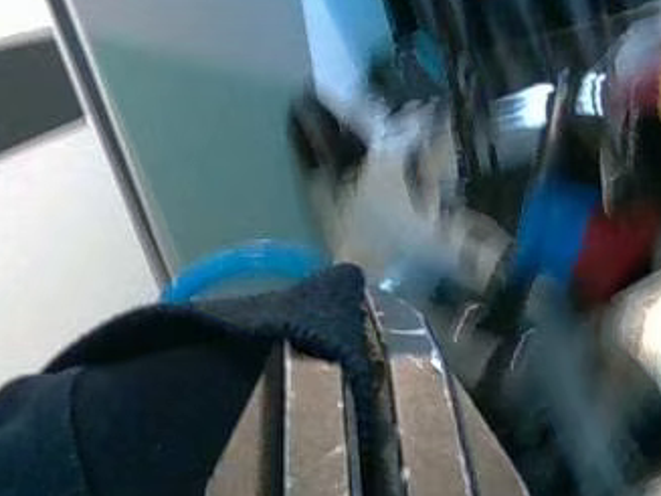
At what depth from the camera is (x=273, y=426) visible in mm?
76

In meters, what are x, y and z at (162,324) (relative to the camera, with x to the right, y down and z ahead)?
(-0.026, 0.011, 0.123)

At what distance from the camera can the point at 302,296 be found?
99 millimetres

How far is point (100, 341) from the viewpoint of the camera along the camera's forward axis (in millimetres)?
130

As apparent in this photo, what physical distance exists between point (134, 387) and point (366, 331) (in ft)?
0.150

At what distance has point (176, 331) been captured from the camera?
12.2 centimetres

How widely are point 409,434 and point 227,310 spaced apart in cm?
3.9

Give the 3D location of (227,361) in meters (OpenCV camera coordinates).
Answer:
(-0.015, 0.016, 0.118)

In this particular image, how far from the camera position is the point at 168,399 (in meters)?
0.119

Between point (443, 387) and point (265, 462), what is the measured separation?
20mm

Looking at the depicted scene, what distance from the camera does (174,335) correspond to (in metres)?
0.122

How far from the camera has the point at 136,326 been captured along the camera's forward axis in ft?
0.413

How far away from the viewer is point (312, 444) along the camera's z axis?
7.4 cm

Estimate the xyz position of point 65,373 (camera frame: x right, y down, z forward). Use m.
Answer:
(-0.043, 0.020, 0.130)

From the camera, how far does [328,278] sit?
101 mm
